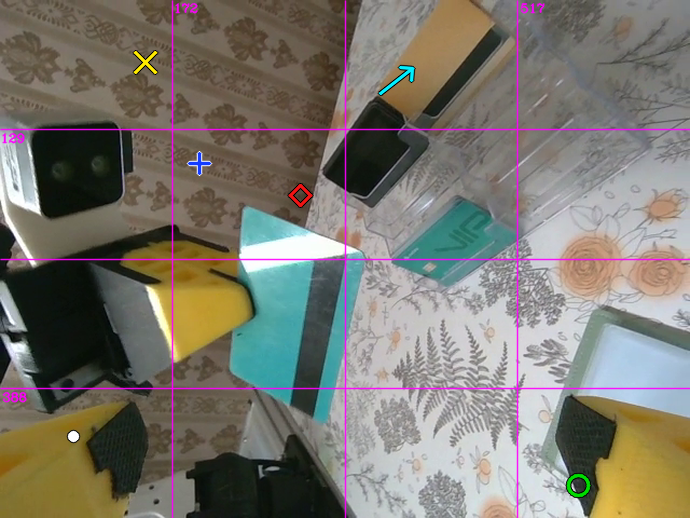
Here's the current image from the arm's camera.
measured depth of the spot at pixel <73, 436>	73 mm
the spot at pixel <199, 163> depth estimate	690 mm
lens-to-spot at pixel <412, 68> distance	294 mm
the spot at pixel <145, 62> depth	630 mm
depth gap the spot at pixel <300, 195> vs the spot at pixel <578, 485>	687 mm
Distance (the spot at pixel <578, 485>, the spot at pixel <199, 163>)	700 mm
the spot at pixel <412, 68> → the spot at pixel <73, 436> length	291 mm
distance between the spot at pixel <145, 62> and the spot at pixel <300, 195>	319 mm
